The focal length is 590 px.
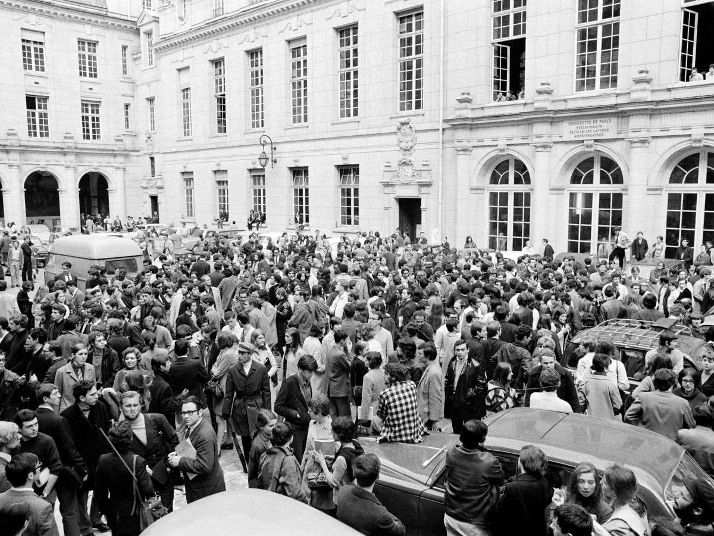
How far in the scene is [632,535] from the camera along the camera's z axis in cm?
402

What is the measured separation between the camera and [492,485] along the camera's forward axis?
16.0ft

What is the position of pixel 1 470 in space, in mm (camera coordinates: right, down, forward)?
(-3102, 1767, 5108)

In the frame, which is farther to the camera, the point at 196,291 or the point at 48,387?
the point at 196,291

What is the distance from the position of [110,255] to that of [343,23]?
17.8 metres

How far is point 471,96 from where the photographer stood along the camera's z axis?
23516mm

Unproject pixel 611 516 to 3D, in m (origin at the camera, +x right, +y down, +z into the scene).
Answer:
(1.83, 1.78, 4.26)

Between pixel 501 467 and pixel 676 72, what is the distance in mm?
17999

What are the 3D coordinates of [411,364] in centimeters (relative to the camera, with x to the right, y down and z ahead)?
(70, 125, 765)

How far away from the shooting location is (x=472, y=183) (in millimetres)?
23845

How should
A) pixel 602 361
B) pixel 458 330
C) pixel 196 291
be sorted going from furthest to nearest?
pixel 196 291
pixel 458 330
pixel 602 361

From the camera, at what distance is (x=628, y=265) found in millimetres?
18583

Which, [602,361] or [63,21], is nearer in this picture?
[602,361]

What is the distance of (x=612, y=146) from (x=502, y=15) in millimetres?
7150

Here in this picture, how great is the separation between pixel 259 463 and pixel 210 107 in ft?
115

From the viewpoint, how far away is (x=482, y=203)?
23.9m

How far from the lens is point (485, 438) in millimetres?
5113

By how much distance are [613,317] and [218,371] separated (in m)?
6.87

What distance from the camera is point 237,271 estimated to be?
46.0ft

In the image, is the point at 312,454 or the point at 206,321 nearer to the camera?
the point at 312,454

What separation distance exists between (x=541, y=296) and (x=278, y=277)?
17.9 ft

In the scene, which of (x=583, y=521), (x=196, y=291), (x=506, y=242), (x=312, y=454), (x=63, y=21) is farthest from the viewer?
(x=63, y=21)

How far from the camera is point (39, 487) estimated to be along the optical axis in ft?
17.7
